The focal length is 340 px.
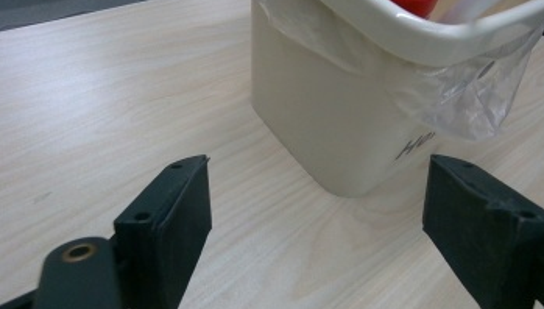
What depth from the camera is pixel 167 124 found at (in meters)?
0.284

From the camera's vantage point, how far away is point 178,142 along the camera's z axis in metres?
0.274

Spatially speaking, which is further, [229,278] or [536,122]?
[536,122]

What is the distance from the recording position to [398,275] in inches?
8.82

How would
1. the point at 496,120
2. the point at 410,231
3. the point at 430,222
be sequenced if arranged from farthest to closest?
the point at 410,231, the point at 496,120, the point at 430,222

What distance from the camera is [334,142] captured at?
0.223 m

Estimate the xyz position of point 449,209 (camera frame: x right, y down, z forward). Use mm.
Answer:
(46, 14, 85)

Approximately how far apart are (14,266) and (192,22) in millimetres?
279

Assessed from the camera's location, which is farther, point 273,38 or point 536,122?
point 536,122

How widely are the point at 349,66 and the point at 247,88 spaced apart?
16.2 centimetres

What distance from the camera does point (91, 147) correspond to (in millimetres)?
263

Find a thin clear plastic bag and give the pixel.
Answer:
(468, 97)

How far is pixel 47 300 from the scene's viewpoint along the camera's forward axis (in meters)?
0.055

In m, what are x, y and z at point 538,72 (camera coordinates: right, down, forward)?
(0.330, -0.102, 0.396)

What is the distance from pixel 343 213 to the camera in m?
0.249

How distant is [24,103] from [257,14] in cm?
20.4

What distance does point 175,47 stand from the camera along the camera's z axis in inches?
13.68
